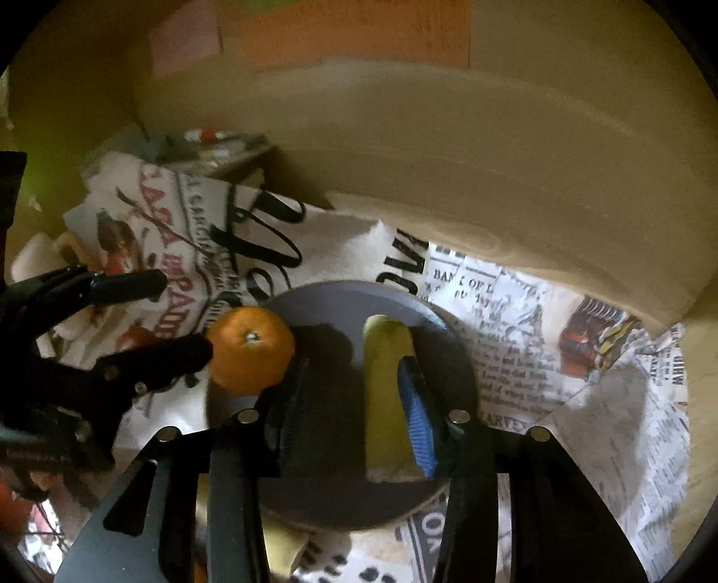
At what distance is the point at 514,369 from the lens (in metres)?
0.20

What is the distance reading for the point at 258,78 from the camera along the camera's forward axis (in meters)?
0.19

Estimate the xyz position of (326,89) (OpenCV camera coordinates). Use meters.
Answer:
(-0.022, -0.177, 0.187)

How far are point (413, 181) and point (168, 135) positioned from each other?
1.159 ft

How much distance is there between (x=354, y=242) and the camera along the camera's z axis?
9.53 inches

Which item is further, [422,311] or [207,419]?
[422,311]

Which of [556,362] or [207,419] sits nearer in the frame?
[207,419]

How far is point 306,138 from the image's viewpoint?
9.14 inches

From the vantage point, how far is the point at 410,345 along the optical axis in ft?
0.60

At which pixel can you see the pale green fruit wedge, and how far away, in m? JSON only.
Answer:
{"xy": [386, 395], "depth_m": 0.160}

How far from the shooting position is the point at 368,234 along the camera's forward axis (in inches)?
9.39

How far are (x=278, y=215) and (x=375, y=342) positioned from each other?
0.403ft

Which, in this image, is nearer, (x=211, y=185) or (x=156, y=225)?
(x=211, y=185)

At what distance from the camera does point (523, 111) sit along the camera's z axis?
13.6cm

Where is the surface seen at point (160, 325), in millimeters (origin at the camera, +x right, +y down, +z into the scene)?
(-200, 30, 240)

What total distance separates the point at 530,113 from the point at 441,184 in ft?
0.33

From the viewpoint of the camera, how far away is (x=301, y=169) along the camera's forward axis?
10.24 inches

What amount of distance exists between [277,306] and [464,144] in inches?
7.97
